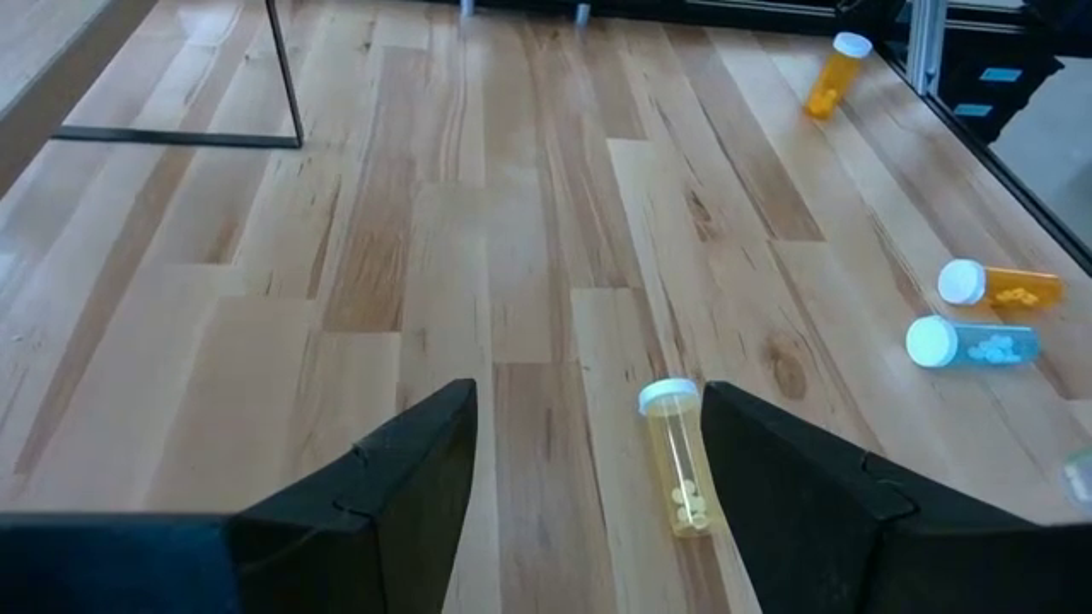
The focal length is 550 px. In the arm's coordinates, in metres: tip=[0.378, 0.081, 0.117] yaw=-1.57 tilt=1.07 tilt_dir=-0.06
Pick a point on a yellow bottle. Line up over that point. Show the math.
Yellow bottle: at (679, 454)
Going straight down, the gripper lands at: (542, 587)
Gap right in the picture ≈ 0.062 m
Gap up in the picture ≈ 0.057 m
Picture right, in the arm's axes = (cos(yaw), sin(yaw)) = (cos(-1.57), sin(-1.57)) = (0.001, -1.000)
Picture up, in the arm's axes = (-sin(yaw), cos(yaw)) = (1.000, 0.001)
Move = gap right · picture right + gap up · picture up = 0.062 · (0.001, -1.000) + 0.057 · (1.000, 0.001) = (0.057, -0.062) m
Goal = tip + move = (0.378, 0.081) + (0.057, -0.062) = (0.435, 0.019) m
Length of the move = √(0.057² + (-0.062)²) = 0.084 m
Already lined up (within 0.02 m)? 0.084 ≥ 0.02, so no
